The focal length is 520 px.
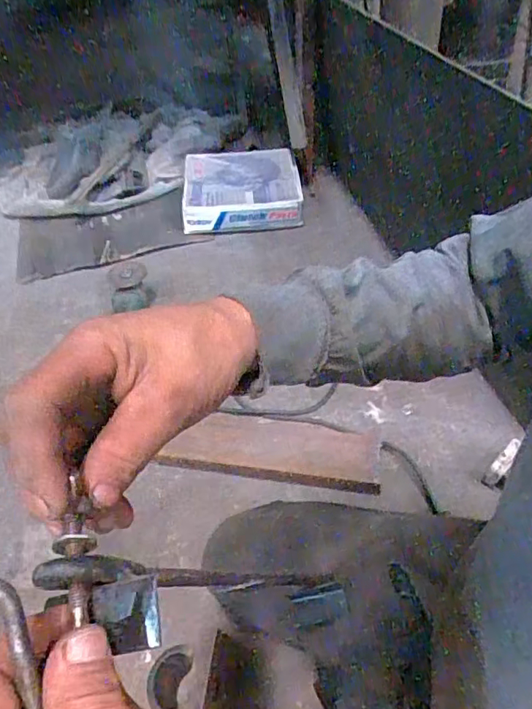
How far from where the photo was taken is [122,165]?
170.0 centimetres

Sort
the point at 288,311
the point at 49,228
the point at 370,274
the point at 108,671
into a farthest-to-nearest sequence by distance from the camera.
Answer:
the point at 49,228 → the point at 370,274 → the point at 288,311 → the point at 108,671

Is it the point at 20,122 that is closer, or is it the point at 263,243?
the point at 263,243

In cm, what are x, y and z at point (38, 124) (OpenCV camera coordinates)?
(-95.5, -96.5, 218.9)

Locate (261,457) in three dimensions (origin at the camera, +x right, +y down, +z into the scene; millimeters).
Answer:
(-7, 172, 867)

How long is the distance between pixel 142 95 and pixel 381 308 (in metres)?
1.862

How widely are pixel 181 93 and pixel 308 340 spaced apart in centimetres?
180.2

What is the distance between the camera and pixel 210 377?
25.7 cm

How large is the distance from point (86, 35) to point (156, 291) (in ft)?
2.423

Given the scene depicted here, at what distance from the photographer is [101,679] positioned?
18.8 cm

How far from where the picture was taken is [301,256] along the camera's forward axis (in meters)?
1.563

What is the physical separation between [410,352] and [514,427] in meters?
0.668

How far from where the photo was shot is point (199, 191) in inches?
61.01

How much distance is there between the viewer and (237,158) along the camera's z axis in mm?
1723

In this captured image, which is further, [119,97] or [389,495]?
[119,97]

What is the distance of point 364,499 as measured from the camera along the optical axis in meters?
0.872

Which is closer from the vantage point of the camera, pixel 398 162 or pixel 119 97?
pixel 398 162

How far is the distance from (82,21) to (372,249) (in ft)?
3.170

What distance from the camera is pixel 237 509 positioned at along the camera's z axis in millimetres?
888

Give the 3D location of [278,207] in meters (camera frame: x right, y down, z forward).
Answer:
(0.034, -0.414, 1.473)

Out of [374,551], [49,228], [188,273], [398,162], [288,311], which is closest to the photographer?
[288,311]

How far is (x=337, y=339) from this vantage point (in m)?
0.329

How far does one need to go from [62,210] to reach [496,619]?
167.3cm
